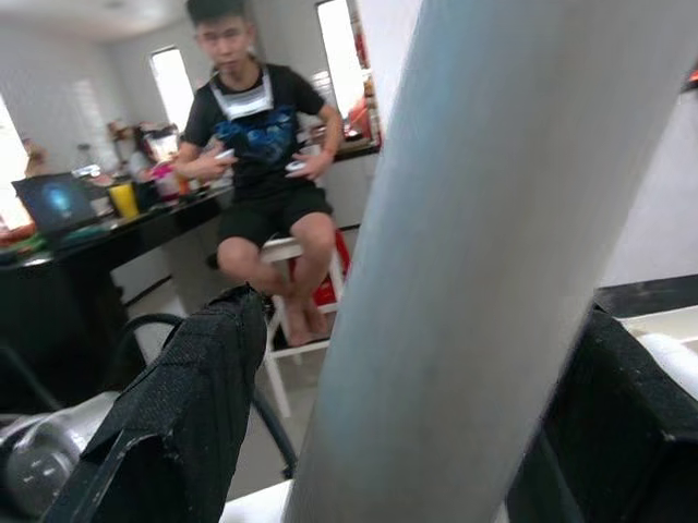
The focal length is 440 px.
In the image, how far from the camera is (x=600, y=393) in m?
0.071

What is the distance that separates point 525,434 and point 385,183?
0.045 metres

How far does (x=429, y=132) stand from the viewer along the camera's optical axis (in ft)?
0.210

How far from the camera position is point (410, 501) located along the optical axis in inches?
2.76

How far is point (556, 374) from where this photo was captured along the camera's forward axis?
0.220 ft

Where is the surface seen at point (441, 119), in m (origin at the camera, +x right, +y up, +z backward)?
(0.013, 0.020, -0.063)

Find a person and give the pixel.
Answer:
[263,163]

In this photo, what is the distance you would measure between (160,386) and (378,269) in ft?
0.125

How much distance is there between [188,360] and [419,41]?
0.063 m

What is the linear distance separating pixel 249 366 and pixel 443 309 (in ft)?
0.164

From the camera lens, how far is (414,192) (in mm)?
65

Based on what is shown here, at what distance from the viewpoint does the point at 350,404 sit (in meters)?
0.074

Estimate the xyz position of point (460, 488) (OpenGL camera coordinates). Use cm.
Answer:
(1.8, -3.7, -7.1)

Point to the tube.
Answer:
(491,251)

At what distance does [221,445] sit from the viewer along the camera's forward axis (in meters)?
0.077

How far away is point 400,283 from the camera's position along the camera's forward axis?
67 millimetres
